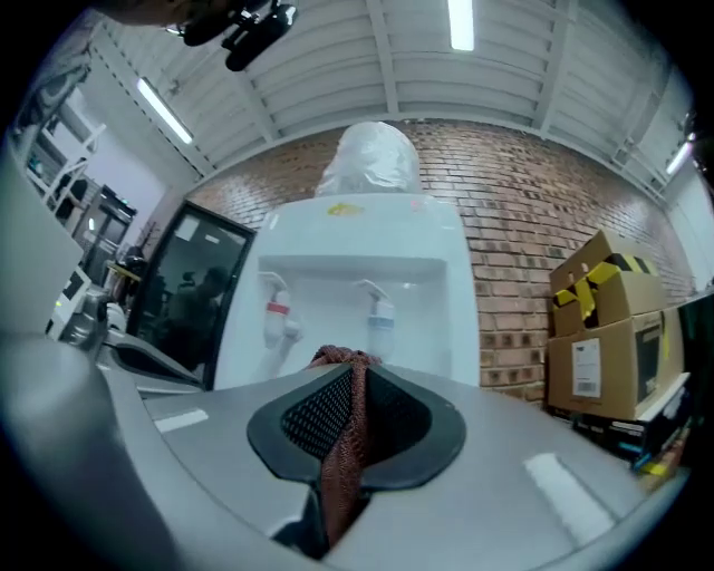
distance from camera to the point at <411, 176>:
34.3 cm
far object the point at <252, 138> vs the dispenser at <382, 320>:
the point at <252, 138>
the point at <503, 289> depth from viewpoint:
50.5 cm
